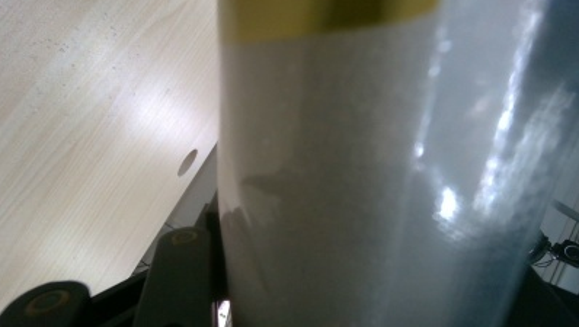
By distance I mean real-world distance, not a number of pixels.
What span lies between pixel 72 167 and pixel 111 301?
0.707 feet

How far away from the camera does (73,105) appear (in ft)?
0.667

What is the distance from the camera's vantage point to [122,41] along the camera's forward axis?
0.215 m

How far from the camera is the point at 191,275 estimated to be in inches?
2.49

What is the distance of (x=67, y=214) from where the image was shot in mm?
264

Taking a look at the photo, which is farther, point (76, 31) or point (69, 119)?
point (69, 119)

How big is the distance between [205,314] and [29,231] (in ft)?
0.830

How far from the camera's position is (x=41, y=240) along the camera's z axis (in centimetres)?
25.0

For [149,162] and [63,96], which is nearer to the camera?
[63,96]

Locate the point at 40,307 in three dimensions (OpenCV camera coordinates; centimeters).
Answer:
(-4.4, 2.5, 5.4)

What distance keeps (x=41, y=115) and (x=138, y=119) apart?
11.0cm

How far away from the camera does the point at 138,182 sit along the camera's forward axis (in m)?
0.370

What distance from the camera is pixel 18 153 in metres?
0.182

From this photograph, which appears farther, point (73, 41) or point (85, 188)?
point (85, 188)

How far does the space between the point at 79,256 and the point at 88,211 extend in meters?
0.071

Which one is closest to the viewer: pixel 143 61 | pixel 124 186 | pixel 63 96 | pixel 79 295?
pixel 79 295

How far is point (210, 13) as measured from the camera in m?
0.310

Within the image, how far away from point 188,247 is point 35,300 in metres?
0.028

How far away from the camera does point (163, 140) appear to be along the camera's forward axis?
14.57 inches

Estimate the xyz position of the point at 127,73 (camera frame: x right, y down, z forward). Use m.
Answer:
(-0.124, -0.069, 0.238)

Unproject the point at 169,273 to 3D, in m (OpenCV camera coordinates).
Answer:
(-0.024, 0.022, 0.063)

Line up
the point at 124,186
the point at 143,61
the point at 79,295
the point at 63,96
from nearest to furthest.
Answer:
the point at 79,295
the point at 63,96
the point at 143,61
the point at 124,186

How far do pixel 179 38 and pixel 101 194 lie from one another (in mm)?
165
